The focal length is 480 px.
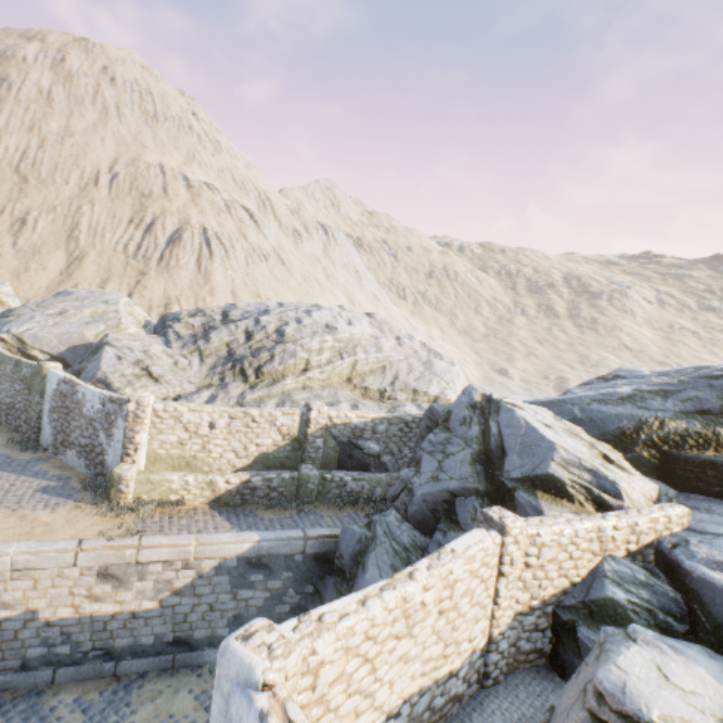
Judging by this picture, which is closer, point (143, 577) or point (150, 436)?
point (143, 577)

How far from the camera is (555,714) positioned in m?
8.35

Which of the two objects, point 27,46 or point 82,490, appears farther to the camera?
point 27,46

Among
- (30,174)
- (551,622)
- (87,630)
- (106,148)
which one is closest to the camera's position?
(551,622)

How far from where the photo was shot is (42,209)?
48829mm

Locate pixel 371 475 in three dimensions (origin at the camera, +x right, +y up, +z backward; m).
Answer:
(0.27, -4.05, -17.87)

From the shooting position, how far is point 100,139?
203 ft

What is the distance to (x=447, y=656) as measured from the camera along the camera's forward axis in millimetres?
8789

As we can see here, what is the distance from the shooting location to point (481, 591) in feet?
30.7

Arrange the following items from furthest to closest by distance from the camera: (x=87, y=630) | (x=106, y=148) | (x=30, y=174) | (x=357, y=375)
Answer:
(x=106, y=148) > (x=30, y=174) > (x=357, y=375) > (x=87, y=630)

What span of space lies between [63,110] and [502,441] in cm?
7618

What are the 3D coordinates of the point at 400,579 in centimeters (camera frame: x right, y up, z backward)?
(56, -328, -769)

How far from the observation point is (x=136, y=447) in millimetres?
14977

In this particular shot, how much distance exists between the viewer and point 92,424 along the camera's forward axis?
15993 millimetres

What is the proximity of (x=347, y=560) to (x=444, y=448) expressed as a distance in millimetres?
4203

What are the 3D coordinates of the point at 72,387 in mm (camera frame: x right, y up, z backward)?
(-10591, -926, -16710)

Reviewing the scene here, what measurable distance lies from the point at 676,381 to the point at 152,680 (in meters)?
18.0

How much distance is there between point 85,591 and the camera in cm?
1214

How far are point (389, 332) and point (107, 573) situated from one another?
20.3 metres

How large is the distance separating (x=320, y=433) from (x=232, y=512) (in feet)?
13.1

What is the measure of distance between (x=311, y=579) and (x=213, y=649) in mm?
3200

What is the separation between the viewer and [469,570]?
889 centimetres

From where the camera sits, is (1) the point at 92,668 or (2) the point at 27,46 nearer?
(1) the point at 92,668
